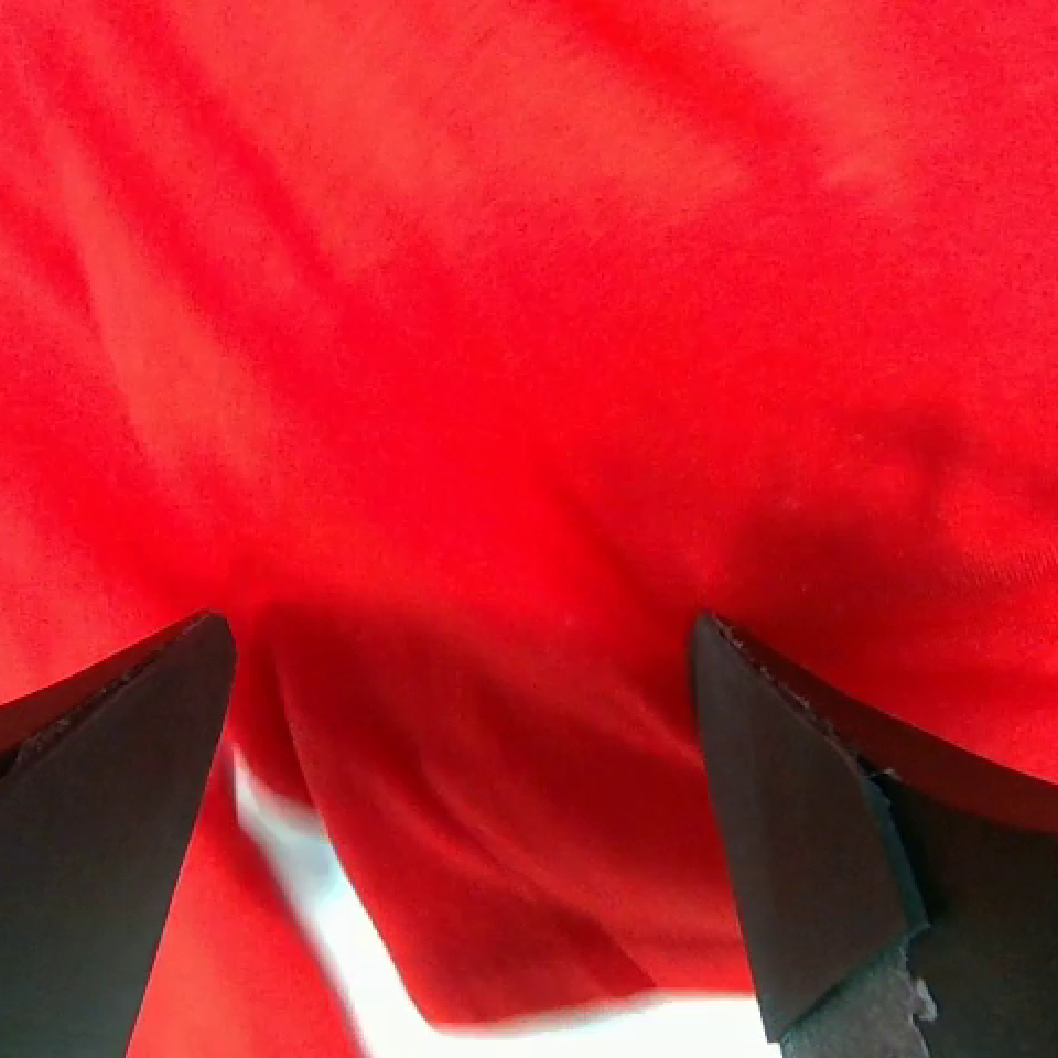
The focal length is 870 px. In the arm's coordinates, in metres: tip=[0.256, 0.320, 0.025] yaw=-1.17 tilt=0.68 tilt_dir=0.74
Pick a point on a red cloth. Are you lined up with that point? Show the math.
Red cloth: pixel (463, 342)
Spot straight below the gripper: (463, 634)
Error right in the image ≈ 0.000 m
Error up in the image ≈ 0.049 m
Image right, in the arm's axes = (cos(yaw), sin(yaw)) = (cos(-1.17), sin(-1.17)) = (0.390, -0.921)
Image up, in the arm's axes = (-sin(yaw), cos(yaw)) = (0.921, 0.390)
Move = error right × image right + error up × image up = 0.000 × (0.390, -0.921) + 0.049 × (0.921, 0.390) = (0.045, 0.019) m
New position = tip + move = (0.256, 0.320) + (0.045, 0.019) = (0.301, 0.339) m
Length of the move = √(0.045² + 0.019²) = 0.049 m
Lined up (within 0.02 m)? 0.049 ≥ 0.02, so no
